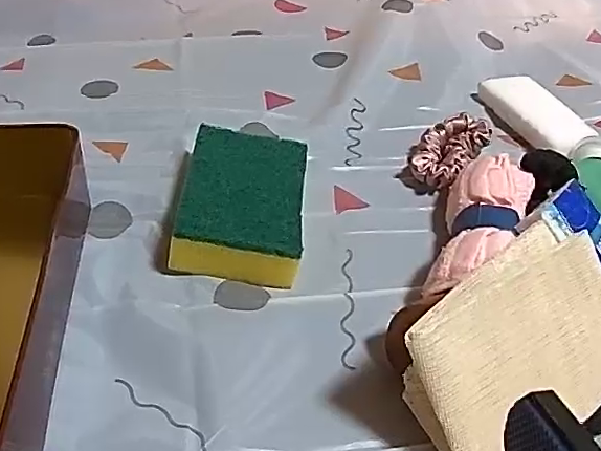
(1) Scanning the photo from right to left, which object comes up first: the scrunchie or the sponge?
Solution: The scrunchie
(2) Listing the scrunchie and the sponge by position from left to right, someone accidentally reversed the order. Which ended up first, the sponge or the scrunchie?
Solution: The scrunchie
